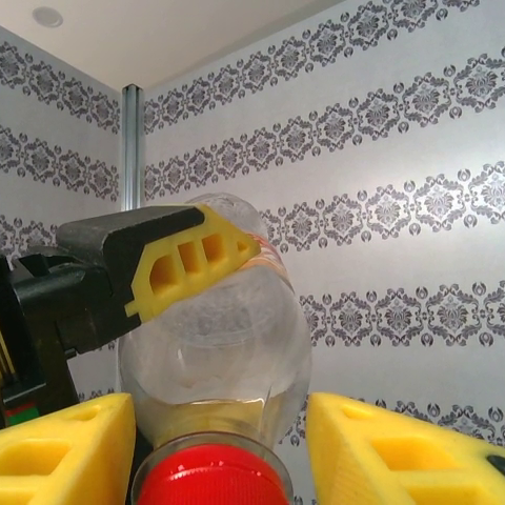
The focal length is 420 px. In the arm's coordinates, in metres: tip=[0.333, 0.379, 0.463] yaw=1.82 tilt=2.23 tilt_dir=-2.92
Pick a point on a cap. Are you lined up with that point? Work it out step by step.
Cap: at (211, 473)
Spot straight below the gripper: (221, 424)
Offset right in the image ~ -0.002 m
Offset up in the image ~ -0.019 m
Image right, in the arm's axes = (cos(yaw), sin(yaw)) = (cos(1.82), sin(1.82)) = (-0.247, 0.969)
Image up, in the arm's axes = (-sin(yaw), cos(yaw)) = (-0.969, -0.247)
Move = offset right * image right + offset up * image up = -0.002 * (-0.247, 0.969) + (-0.019) * (-0.969, -0.247) = (0.019, 0.003) m
Goal = tip + move = (0.333, 0.379) + (0.019, 0.003) = (0.352, 0.382) m
Distance to move = sqrt(0.019**2 + 0.003**2) = 0.019 m
Lined up (within 0.02 m)? 0.019 < 0.02, so yes
